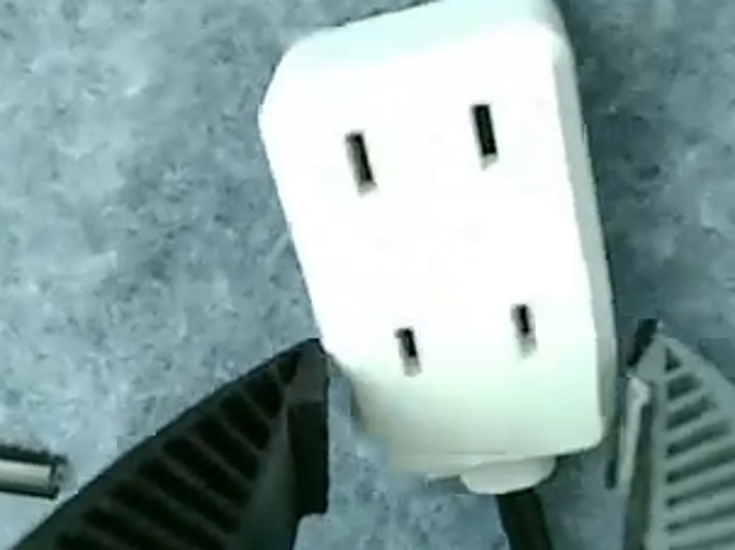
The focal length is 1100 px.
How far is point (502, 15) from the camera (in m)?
0.106
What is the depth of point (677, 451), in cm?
10.6
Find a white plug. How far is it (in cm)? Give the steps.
Location: (424, 130)
Edges: (308, 286), (597, 217)
Apparent span = sqrt((597 - 308)^2 + (286 - 217)^2) = 297 px
Actual span ≈ 3.1 cm
Depth = focal length * actual span / apparent span = 1100 * 3.1 / 297 = 11.5 cm
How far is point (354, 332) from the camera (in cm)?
11.7
